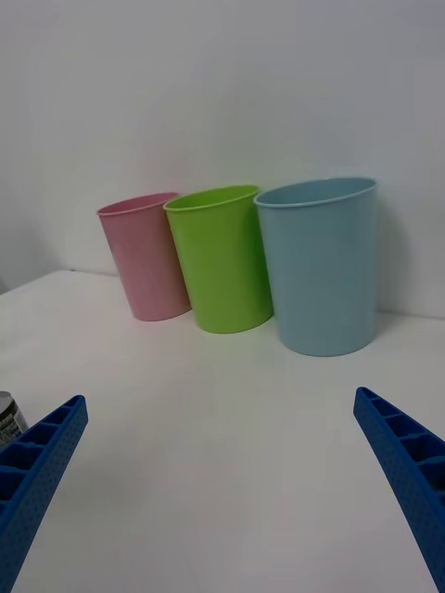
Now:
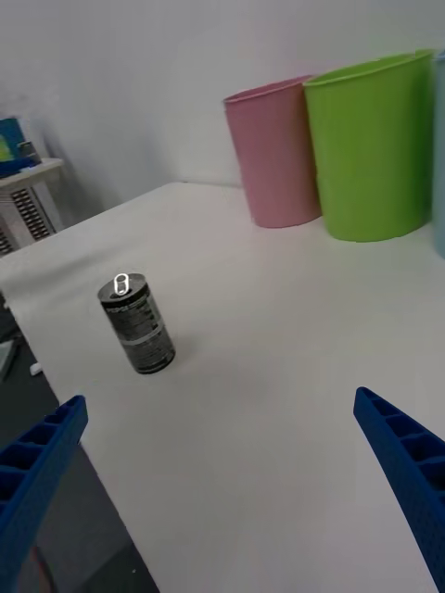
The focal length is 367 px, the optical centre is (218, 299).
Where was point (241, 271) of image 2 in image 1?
[118, 368]
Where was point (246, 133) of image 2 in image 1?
[119, 241]
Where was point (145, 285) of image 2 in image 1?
[11, 403]
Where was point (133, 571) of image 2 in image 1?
out of view
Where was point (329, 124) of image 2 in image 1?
[186, 241]
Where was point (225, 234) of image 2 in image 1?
[106, 329]
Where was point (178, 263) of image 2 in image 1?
[57, 362]
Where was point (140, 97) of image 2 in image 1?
[23, 191]
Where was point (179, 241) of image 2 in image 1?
[60, 336]
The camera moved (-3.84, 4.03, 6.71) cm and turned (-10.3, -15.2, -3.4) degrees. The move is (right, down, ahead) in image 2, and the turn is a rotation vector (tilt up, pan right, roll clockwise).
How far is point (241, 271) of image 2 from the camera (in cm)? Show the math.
Same point in image 1: (118, 368)
Lens distortion: small
Corrected for the turn = (118, 368) rotated by (10.3, 15.2, 3.4) degrees = (217, 297)
Parallax in y = 297 - 271 = 26 px
Pixels from centre = 297 - 299 = -2 px
Depth = (focal length * move down - pixels from centre * move ahead) / parallax = (367 * 4.03 - (-2) * 6.71) / 26 = (1479.01 - (-13.42)) / 26 = 1492.43 / 26 = 57.4 cm
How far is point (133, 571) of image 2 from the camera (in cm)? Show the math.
Same point in image 1: out of view, so can't triangulate
Depth by eye ≈ 95.8 cm
